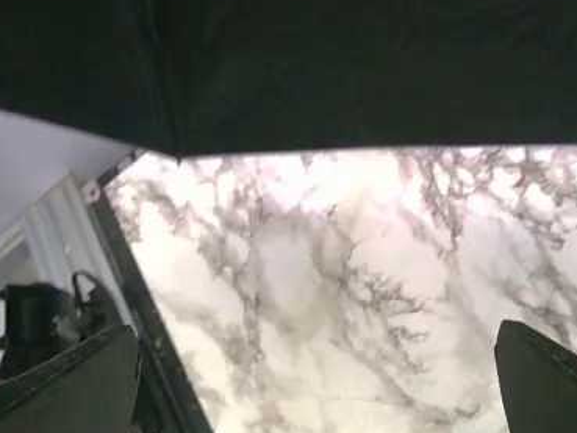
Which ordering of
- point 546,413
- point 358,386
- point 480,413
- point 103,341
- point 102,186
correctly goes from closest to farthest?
point 546,413 < point 103,341 < point 480,413 < point 358,386 < point 102,186

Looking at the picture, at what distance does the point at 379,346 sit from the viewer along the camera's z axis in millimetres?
539

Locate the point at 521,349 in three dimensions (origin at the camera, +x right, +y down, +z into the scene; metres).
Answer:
(0.047, 0.027, 0.119)

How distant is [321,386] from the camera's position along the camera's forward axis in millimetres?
547

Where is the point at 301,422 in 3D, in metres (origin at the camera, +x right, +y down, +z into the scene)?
(0.011, 0.185, 0.541)

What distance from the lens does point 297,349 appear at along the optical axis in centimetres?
57.5

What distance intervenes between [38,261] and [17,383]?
29.22 inches

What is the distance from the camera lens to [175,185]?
0.747 meters

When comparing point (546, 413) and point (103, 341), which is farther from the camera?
point (103, 341)

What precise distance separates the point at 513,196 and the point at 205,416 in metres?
0.356

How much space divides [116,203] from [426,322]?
0.430 meters

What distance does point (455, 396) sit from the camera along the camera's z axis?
488 mm

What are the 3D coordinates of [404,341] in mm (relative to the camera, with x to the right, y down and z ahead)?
(102, 110, 529)

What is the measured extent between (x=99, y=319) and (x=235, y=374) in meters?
0.182

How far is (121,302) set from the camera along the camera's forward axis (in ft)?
2.307

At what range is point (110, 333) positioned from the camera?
0.136 meters

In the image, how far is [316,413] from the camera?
538 mm

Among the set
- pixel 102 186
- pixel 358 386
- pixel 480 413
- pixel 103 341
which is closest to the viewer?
pixel 103 341

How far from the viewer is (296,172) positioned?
670mm

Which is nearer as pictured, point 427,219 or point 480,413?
point 480,413

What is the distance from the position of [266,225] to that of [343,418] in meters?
0.224

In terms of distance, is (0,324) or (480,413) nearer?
(480,413)

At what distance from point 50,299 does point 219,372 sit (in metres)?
0.170
